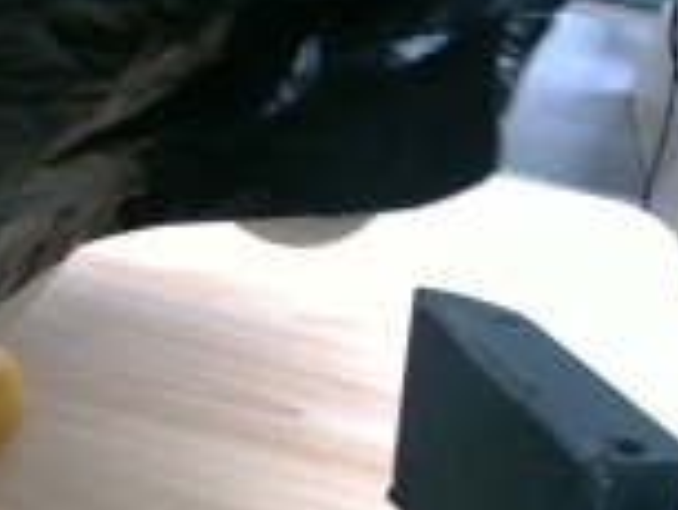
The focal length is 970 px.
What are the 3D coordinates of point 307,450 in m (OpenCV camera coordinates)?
(-0.010, 0.059, 0.296)

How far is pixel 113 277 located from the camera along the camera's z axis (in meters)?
0.341

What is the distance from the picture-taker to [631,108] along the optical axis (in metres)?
1.981

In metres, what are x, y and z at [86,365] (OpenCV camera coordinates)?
(-0.081, 0.036, 0.302)

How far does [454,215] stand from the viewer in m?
0.423

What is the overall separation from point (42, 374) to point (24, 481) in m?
0.043

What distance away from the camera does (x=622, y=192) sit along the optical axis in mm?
1711

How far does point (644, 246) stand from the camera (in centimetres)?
43.3

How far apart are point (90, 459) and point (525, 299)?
0.184 meters

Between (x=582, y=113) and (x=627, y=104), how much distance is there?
115 millimetres

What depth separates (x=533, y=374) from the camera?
0.091 m

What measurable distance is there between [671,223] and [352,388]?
1361mm

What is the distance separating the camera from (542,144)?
1.803 metres

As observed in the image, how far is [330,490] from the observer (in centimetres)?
28.5

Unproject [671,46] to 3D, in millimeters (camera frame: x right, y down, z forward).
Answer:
(427, -275, 1434)

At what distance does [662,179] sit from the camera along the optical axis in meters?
1.606

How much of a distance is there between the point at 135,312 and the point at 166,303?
12 millimetres
